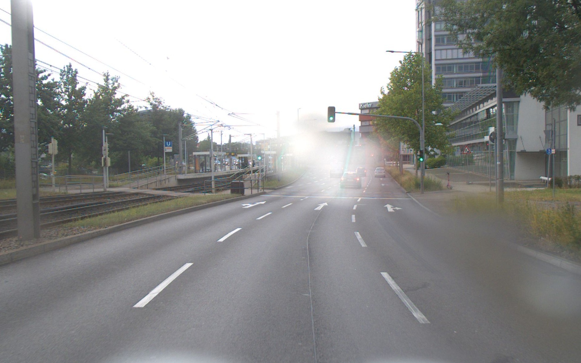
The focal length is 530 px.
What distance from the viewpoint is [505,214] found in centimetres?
1359

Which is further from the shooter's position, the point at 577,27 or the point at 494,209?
the point at 494,209

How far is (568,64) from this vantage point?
9757 millimetres

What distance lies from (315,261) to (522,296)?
12.1 ft

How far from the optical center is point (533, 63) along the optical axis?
425 inches

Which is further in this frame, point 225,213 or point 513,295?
point 225,213

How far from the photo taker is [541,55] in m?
10.7

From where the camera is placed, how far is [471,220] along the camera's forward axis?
53.2ft

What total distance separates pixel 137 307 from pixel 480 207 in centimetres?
1364

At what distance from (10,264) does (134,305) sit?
362cm

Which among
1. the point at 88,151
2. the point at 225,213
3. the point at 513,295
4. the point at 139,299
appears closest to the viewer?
the point at 139,299

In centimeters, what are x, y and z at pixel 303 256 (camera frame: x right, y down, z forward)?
(26, 134, 1002)

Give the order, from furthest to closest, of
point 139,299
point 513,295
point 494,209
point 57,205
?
point 57,205
point 494,209
point 513,295
point 139,299

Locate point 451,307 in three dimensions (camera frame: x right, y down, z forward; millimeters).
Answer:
(1937, 1447, 6359)

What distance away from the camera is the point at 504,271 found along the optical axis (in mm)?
8707

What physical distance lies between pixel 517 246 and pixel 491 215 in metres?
2.81

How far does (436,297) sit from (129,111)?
7395 cm

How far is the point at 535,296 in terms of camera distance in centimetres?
692

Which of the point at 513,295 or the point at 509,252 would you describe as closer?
the point at 513,295

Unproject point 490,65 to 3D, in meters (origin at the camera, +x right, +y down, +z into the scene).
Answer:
(5.02, -2.76, 13.13)

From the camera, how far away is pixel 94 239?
12.1 meters

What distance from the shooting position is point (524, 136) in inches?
2065

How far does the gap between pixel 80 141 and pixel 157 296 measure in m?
59.6
